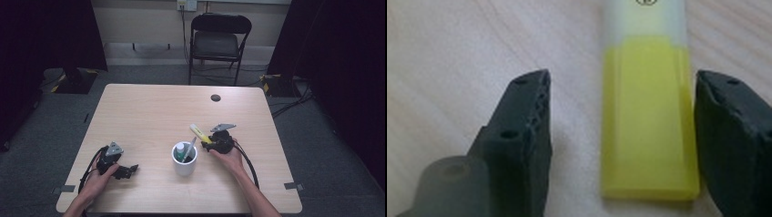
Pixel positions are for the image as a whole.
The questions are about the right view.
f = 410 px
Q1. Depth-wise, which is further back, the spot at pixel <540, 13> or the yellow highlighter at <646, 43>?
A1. spot at pixel <540, 13>

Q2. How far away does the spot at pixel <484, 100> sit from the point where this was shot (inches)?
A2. 5

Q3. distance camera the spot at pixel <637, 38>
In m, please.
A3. 0.11

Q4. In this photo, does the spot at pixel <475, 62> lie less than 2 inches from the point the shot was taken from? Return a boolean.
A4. false

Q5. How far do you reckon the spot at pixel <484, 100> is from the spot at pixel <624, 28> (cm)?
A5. 5

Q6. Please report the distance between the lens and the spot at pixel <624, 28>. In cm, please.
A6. 11

